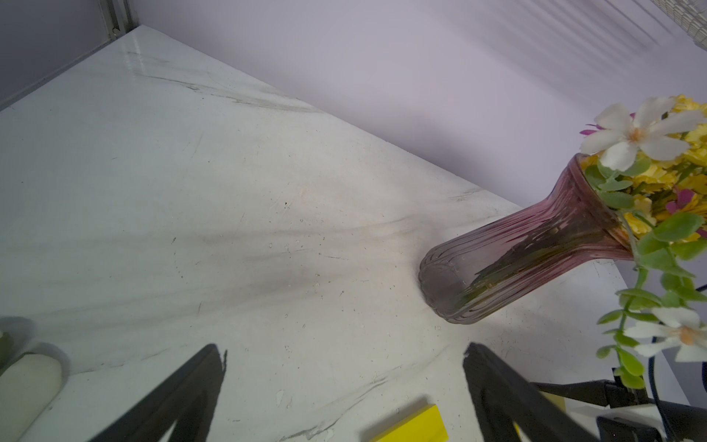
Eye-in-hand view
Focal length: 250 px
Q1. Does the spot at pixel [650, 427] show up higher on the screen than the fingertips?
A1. No

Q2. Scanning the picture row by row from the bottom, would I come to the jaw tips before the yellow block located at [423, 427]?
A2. No

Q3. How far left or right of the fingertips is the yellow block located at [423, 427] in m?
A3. Right: 0.079 m

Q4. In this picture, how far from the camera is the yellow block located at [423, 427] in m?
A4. 0.259 m

